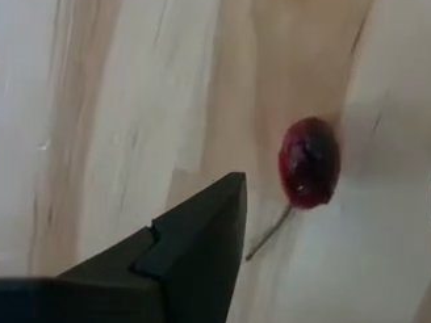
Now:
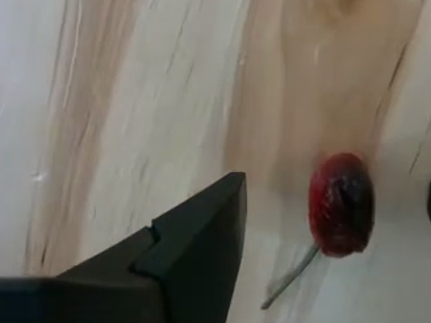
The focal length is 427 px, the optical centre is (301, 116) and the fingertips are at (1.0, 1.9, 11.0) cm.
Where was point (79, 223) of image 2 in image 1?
[80, 186]
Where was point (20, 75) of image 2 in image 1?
[22, 54]
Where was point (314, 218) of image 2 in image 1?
[285, 171]
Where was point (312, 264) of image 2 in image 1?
[288, 217]
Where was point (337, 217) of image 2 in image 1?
[303, 173]
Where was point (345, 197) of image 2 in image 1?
[312, 156]
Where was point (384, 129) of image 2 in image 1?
[347, 93]
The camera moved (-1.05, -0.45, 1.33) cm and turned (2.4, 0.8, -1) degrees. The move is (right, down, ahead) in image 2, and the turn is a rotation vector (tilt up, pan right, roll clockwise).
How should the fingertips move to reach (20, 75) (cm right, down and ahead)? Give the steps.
Same point in image 1: (22, 54)
Lens distortion: small
Corrected for the turn = (22, 54) rotated by (-2.4, -0.8, 1) degrees = (16, 67)
Disparity in y = 67 - 75 = -8 px, too small to triangulate
Depth: about 14.0 cm
Right of the camera = (x - centre x) * depth / focal length = (20 - 301) * 14.0 / 427 = -9.2 cm
Down from the camera = (y - centre y) * depth / focal length = (75 - 116) * 14.0 / 427 = -1.3 cm
Offset = (right, down, depth) - fingertips = (-9.2, -1.3, 14.0) - (1.0, 1.9, 11.0) = (-10.2, -3.2, 3.0) cm
If I closed now, would that point be between the fingertips? no
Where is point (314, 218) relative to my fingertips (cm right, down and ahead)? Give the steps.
Same point in image 1: (285, 171)
Lens distortion: small
Corrected for the turn = (285, 171) rotated by (-2.4, -0.8, 1) degrees = (278, 189)
Disparity in x = 278 - 314 = -36 px
Pixels from centre = 278 - 301 = -23 px
Depth = (focal length * move right - pixels from centre * move ahead) / disparity = (427 * (-1.05) - (-23) * 1.33) / (-36) = (-448.35 - (-30.59)) / (-36) = -417.76 / (-36) = 11.6 cm
Right of the camera = (x - centre x) * depth / focal length = (314 - 301) * 11.6 / 427 = 0.4 cm
Down from the camera = (y - centre y) * depth / focal length = (218 - 116) * 11.6 / 427 = 2.8 cm
Offset = (right, down, depth) - fingertips = (0.4, 2.8, 11.6) - (1.0, 1.9, 11.0) = (-0.6, 0.9, 0.6) cm
If I closed now, would that point be between the fingertips? maybe
